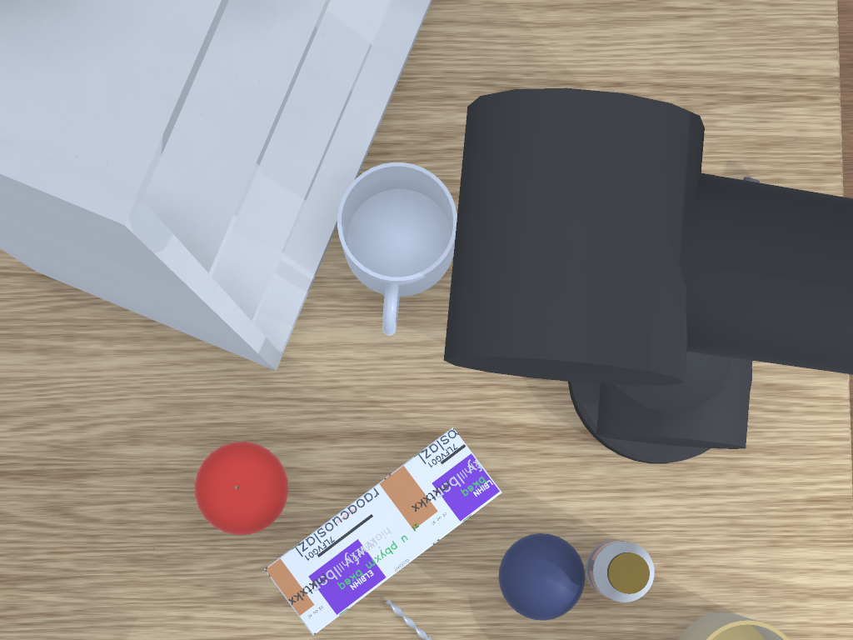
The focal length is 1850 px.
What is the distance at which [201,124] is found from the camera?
3.251ft

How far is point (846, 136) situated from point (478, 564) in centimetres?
92.4

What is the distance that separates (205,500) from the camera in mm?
1412

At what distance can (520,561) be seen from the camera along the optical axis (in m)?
1.405

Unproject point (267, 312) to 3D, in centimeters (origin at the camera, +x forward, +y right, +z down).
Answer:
(147.1, -12.6, -0.6)

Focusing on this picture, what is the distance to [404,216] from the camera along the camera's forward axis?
1.488 metres

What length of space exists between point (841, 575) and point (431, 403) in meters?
0.351

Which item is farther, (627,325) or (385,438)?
(385,438)

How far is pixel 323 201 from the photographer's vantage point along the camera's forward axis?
148.0 centimetres

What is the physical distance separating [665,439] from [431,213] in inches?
11.33

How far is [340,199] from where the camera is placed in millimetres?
1480

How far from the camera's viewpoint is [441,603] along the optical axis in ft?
4.790

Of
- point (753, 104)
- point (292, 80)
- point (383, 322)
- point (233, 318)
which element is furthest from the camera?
point (753, 104)

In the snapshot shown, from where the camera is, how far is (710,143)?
149.9 centimetres

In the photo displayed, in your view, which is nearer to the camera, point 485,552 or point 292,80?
point 292,80

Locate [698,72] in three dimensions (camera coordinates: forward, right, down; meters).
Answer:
(1.505, 0.221, -0.201)

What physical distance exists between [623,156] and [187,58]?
19.1 centimetres
